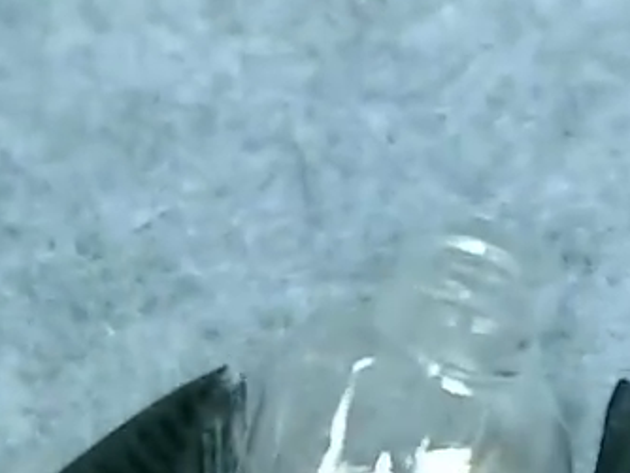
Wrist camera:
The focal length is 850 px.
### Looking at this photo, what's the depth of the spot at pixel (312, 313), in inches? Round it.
About 5 inches

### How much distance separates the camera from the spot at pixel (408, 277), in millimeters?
About 120 millimeters

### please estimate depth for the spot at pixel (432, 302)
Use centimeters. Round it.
About 12 centimeters

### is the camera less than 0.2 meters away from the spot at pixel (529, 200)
Yes

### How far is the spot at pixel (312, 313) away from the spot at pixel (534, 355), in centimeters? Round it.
About 3 centimeters

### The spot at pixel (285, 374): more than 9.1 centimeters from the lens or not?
Yes

